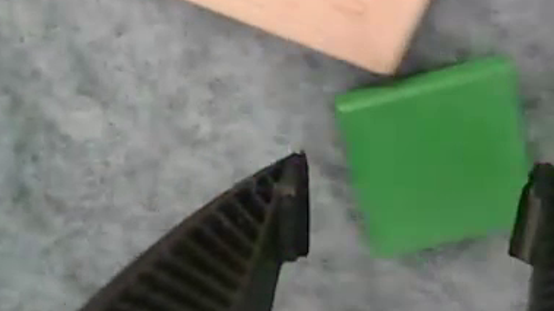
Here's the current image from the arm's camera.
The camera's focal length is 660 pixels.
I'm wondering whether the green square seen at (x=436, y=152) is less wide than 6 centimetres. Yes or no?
yes
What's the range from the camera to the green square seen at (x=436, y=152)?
The camera is 12.8 centimetres from the green square seen at (x=436, y=152).
